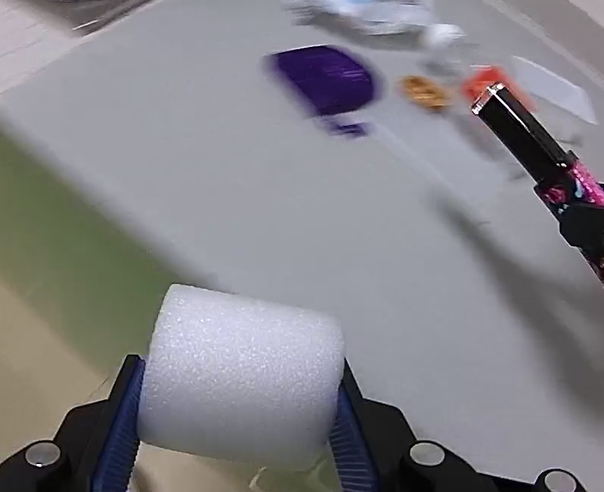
Operator: Camera distance of pixel (x=336, y=257), in centimetres? No need to be exact. Answer in JSON.
Robot: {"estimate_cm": 25}
Operator: Which of pixel (x=71, y=441) and pixel (x=20, y=86) is at the front, depth-wise? Answer in JSON.
Robot: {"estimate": "pixel (x=71, y=441)"}
Operator: does pixel (x=593, y=292) sit further than 50 cm away from the lens
Answer in JSON.
Robot: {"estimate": false}
